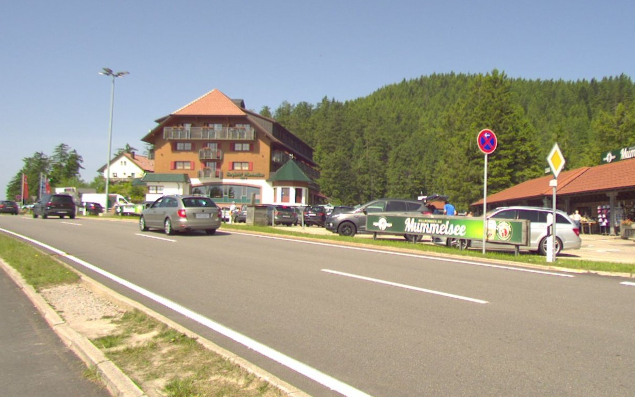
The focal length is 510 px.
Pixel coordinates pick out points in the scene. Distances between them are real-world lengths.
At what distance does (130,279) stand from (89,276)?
2.73 feet

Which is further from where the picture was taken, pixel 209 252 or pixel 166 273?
pixel 209 252

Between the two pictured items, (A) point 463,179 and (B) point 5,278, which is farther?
(A) point 463,179

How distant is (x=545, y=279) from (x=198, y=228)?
40.2 ft

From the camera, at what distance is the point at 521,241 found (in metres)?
11.8

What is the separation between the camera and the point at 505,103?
65351 mm

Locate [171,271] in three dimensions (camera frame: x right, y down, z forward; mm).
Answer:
(-2760, 1367, 10290)

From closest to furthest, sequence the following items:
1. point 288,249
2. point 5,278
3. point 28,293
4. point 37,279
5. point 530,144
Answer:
point 28,293 < point 37,279 < point 5,278 < point 288,249 < point 530,144

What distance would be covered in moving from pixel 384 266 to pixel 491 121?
62.1 metres

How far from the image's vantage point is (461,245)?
13486 mm

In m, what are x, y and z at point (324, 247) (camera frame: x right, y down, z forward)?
(0.25, 1.42, 15.66)

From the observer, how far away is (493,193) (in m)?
64.7

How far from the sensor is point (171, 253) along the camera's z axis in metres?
13.5

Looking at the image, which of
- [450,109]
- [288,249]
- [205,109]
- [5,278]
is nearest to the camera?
[5,278]

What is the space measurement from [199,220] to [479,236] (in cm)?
977

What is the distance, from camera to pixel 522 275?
31.1ft

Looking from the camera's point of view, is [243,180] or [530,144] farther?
[243,180]

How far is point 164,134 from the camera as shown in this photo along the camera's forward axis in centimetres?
8114

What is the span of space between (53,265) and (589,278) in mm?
10193

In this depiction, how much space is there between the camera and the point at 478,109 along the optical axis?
67.5 m

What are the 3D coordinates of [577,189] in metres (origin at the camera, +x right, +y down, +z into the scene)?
(19.14, -0.62, 35.92)

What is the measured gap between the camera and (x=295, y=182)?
3038 inches

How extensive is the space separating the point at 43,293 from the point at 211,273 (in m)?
2.74
